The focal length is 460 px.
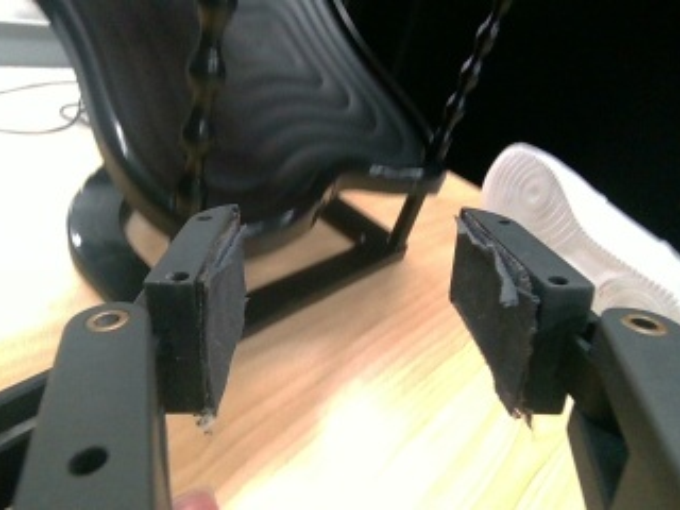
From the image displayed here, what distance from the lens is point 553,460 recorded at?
0.307 m

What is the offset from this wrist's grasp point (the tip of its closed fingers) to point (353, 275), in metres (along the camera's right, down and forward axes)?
(0.007, 0.015, 0.280)

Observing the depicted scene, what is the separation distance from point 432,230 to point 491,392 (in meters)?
0.222

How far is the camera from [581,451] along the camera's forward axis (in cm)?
7.6

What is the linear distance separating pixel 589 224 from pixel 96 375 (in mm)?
461

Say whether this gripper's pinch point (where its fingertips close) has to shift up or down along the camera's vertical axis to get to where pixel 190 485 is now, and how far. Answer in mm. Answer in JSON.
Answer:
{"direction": "down", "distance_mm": 111}

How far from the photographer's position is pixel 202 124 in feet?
0.642

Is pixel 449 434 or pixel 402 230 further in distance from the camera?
pixel 402 230

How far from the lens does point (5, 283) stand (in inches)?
11.22

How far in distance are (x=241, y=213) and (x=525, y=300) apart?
0.176 m

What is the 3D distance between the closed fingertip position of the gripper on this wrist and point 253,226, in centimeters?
13.3

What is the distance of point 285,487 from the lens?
237 millimetres

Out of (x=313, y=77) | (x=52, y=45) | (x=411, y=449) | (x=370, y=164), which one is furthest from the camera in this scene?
(x=52, y=45)

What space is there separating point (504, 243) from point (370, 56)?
0.368m

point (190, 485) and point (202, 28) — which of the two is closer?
point (202, 28)

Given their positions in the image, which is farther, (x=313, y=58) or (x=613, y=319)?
(x=313, y=58)

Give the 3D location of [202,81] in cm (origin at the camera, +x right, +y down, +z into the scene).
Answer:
(-5.6, -7.1, 18.5)

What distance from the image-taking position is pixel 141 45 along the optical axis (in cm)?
25.7

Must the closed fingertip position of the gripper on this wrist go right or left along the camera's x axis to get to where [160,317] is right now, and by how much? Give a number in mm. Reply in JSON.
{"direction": "left", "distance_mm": 35}

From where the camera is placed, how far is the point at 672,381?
6.2 cm

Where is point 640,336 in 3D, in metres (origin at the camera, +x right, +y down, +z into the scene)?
(0.045, 0.012, 0.071)

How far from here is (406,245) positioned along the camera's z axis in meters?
0.456

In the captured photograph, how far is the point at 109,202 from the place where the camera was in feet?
1.198

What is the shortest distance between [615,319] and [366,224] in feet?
1.281

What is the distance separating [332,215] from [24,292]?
0.896 feet

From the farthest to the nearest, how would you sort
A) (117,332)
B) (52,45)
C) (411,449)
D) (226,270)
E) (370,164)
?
1. (52,45)
2. (370,164)
3. (411,449)
4. (226,270)
5. (117,332)

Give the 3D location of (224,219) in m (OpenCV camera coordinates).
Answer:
(-0.026, -0.008, 0.101)
